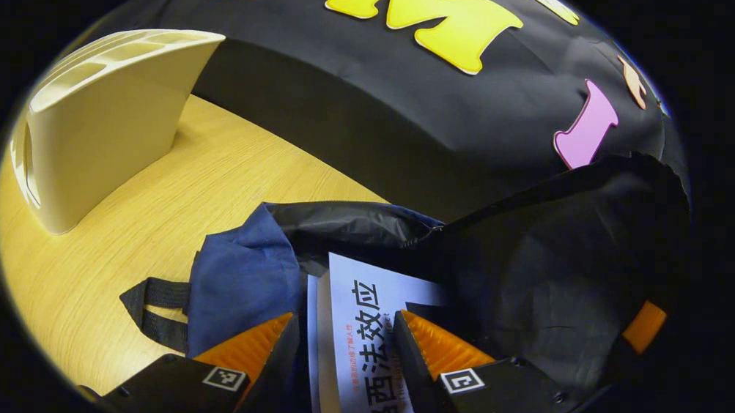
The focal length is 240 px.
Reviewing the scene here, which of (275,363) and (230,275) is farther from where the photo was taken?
(230,275)

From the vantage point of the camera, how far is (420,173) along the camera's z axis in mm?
457

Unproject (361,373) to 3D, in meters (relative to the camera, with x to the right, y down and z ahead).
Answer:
(-0.001, 0.107, 0.099)

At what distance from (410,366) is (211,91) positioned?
1.968 feet

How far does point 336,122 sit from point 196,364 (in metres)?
0.44

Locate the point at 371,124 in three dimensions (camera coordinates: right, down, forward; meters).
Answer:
(0.010, -0.174, 0.410)

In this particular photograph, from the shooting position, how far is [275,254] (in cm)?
17.6

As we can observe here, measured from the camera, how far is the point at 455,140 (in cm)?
40.7

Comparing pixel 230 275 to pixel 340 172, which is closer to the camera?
pixel 230 275

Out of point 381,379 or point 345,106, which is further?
point 345,106

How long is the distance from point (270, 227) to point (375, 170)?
319mm

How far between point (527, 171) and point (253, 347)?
54.7 centimetres

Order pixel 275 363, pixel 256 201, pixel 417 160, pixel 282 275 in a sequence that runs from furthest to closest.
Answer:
1. pixel 417 160
2. pixel 256 201
3. pixel 282 275
4. pixel 275 363

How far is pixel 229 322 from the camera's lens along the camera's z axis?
4.54 inches

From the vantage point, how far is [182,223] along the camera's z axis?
16.7cm

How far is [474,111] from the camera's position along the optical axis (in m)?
0.38

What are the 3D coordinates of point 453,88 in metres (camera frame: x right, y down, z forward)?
(0.165, -0.254, 0.366)

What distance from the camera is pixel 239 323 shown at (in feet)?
0.39

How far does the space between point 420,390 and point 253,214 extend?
0.19 metres

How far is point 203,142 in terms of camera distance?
27.2 centimetres

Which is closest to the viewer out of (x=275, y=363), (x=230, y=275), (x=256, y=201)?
(x=275, y=363)

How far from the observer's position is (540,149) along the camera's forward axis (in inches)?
15.06

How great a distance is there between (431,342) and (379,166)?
39.9 centimetres
